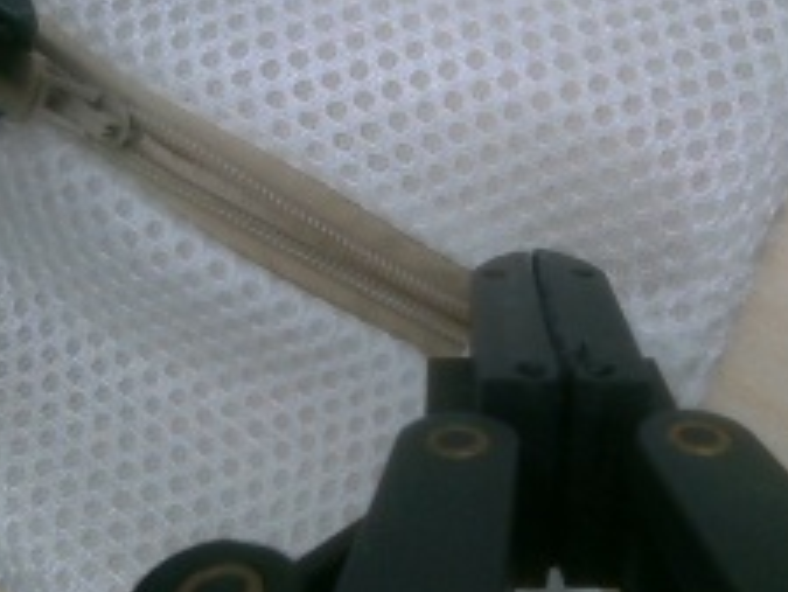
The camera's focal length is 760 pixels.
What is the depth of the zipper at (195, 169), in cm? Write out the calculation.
True span ≈ 1.4 cm
Endpoints: (175, 204), (219, 129)
Apparent span = √((219 − 175)² + (204 − 129)²) = 87 px
Distance from the camera = focal length × true span ÷ apparent span = 760 × 1.4 ÷ 87 = 12.2 cm
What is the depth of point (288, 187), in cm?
12.0
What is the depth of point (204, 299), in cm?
12.1
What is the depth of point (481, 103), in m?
0.117
